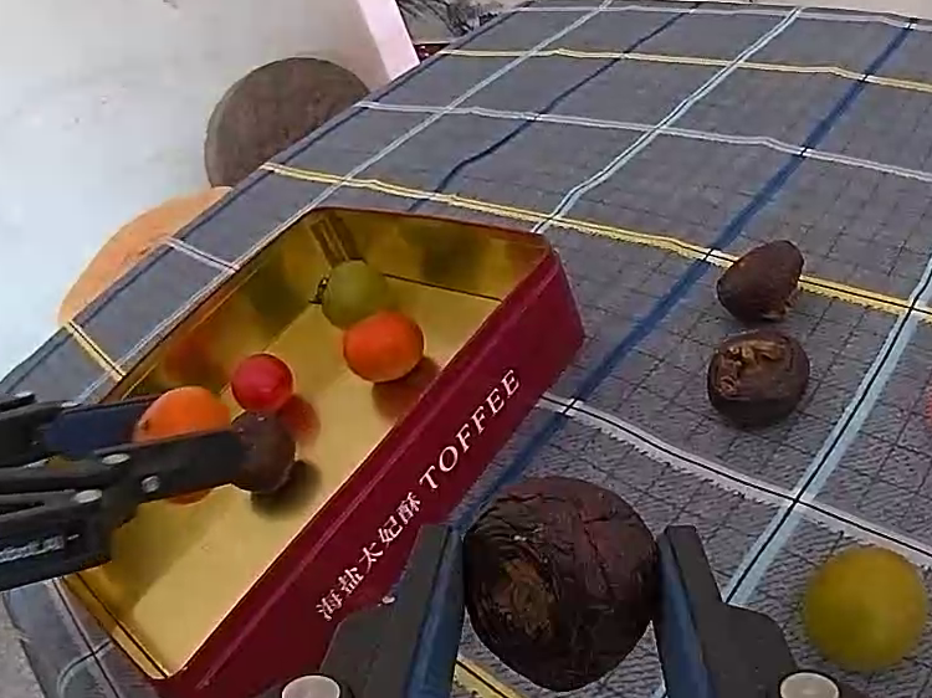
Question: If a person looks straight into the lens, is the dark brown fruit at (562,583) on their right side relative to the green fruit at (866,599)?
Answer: yes

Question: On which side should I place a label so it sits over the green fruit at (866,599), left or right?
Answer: right

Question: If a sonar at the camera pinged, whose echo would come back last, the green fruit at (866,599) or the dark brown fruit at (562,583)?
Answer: the green fruit

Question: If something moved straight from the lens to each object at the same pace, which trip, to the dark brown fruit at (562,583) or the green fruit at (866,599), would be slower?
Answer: the green fruit

